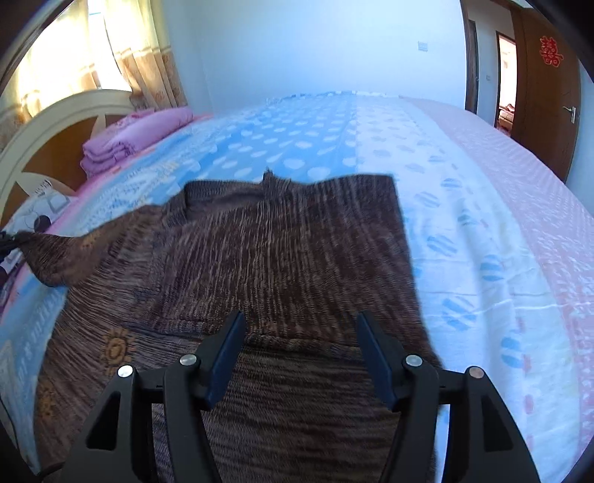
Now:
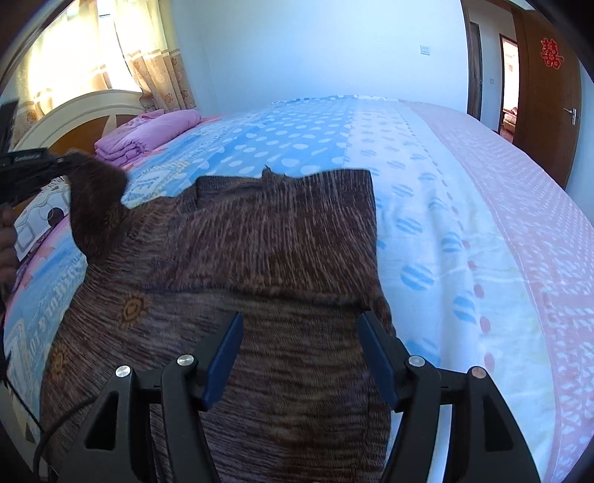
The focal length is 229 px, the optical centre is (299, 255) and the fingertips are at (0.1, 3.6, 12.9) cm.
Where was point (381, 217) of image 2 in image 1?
[410, 234]
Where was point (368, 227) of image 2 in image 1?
[402, 252]
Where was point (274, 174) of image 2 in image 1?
[277, 179]
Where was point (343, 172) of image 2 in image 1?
[364, 179]
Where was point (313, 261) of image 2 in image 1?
[339, 300]
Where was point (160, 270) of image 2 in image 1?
[144, 303]
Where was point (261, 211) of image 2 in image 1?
[265, 227]
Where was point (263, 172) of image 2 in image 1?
[264, 176]
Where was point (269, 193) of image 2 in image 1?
[273, 203]
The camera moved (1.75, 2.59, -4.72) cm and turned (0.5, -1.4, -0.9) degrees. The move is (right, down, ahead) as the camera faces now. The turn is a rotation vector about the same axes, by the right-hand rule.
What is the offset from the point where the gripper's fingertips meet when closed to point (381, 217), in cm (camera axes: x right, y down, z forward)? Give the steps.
In image 1: (410, 234)
Lens distortion: too large to triangulate
Depth by eye: about 23.7 cm
Right of the camera: about 9.0 cm
Down from the camera: about -4.2 cm
Offset = (right, down, depth) - fingertips = (9.0, -4.2, 23.7) - (0.1, 3.6, 12.9) = (8.9, -7.8, 10.8) cm
Between the fingers? no
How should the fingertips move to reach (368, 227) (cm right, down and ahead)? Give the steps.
In image 1: (402, 252)
Lens distortion: too large to triangulate
Depth by eye: about 21.0 cm
Right of the camera: about 6.5 cm
Down from the camera: about -2.6 cm
Offset = (right, down, depth) - fingertips = (6.5, -2.6, 21.0) - (0.1, 3.6, 12.9) = (6.4, -6.2, 8.1) cm
Between the fingers? no
